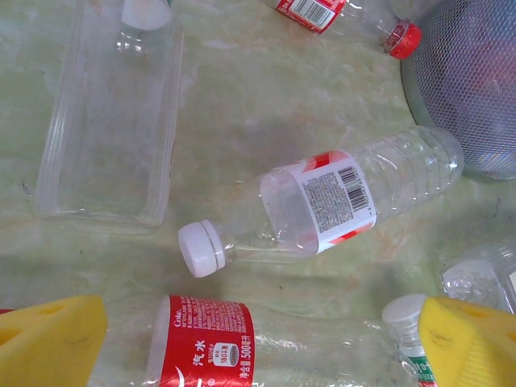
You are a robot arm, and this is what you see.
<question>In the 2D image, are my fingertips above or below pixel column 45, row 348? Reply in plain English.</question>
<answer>The fingertips appear above pixel column 45, row 348 in the 2D image.</answer>
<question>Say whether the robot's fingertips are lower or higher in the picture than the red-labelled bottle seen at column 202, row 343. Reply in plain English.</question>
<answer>In the picture, the robot's fingertips appear higher than the red-labelled bottle seen at column 202, row 343.</answer>
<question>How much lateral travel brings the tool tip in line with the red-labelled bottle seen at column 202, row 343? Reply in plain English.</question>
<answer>For the red-labelled bottle seen at column 202, row 343: 2.9 cm to the left.</answer>
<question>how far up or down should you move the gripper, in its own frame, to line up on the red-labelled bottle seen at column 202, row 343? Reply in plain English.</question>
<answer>The up/down offset of the red-labelled bottle seen at column 202, row 343 from the tool axis, in the gripper's frame, is 6.7 cm down.</answer>
